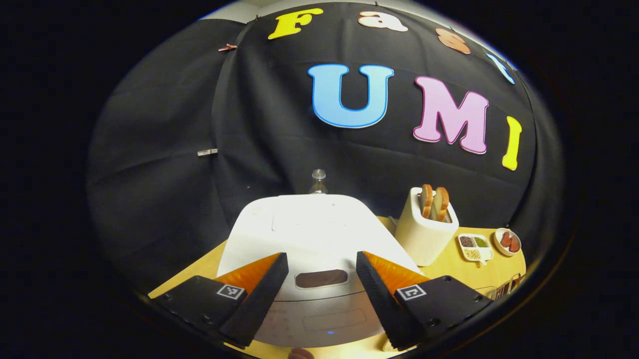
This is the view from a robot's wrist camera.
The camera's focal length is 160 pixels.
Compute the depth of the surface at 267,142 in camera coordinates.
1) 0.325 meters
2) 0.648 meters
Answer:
2)
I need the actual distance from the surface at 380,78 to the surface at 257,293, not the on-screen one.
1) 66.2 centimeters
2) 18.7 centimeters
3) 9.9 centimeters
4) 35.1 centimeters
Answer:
1)
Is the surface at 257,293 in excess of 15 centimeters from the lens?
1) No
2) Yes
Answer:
1)
